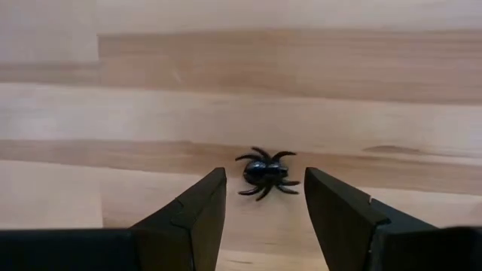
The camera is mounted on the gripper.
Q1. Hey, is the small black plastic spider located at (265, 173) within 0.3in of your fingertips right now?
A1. No.

